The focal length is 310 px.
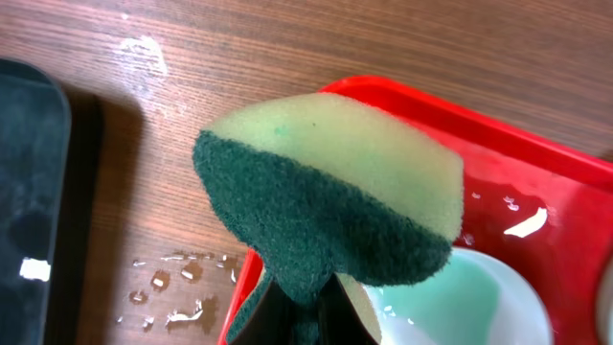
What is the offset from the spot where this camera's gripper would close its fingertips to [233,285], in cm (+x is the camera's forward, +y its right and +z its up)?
(11.4, -4.9, -4.1)

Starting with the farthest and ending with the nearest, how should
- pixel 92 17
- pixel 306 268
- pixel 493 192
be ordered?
pixel 493 192 > pixel 92 17 > pixel 306 268

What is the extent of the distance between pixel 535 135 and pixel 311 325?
0.20 meters

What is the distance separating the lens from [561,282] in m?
0.22

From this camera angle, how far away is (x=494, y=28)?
195 millimetres

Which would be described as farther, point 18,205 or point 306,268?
point 18,205

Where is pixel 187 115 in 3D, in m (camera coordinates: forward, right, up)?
(0.193, -0.075, 0.036)

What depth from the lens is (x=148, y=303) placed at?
20.8cm

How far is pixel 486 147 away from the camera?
20.2cm

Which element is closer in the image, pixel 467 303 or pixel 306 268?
pixel 306 268

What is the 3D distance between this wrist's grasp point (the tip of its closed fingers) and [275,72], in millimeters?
138

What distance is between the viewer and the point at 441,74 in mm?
197

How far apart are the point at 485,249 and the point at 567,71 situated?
0.13 m

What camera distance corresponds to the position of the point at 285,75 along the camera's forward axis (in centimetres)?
19.3

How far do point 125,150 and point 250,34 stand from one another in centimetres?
10.6

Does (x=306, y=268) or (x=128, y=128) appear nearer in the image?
(x=306, y=268)

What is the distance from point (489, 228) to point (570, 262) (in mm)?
66

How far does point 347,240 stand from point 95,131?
0.18 metres

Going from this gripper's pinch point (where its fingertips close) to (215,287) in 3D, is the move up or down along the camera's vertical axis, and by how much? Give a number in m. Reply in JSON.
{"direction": "down", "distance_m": 0.043}

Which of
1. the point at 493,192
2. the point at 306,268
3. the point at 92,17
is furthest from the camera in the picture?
the point at 493,192

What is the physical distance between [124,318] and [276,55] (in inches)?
7.94

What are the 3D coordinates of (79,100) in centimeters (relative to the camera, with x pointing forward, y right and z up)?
(16.2, -12.0, 3.9)

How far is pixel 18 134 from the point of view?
18.5 centimetres

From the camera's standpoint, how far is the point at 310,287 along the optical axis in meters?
0.07

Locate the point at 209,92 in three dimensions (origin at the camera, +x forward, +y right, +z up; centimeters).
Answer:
(19.2, -6.1, 5.0)

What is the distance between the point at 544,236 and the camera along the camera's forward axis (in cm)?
21.3

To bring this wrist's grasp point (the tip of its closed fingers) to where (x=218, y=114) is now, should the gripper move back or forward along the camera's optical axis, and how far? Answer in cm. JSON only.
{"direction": "forward", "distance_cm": 9.8}
